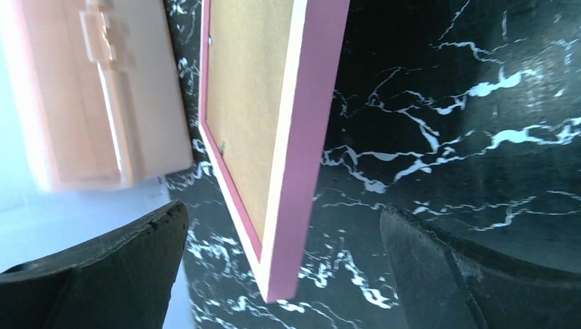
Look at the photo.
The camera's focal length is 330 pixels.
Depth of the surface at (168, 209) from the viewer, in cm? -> 13.0 centimetres.
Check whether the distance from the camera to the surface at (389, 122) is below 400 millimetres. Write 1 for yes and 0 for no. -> 1
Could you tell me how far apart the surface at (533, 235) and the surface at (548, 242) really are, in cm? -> 0.8 centimetres.
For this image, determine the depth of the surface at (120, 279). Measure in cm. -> 8.9 centimetres.
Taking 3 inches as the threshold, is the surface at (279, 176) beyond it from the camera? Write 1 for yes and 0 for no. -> 1
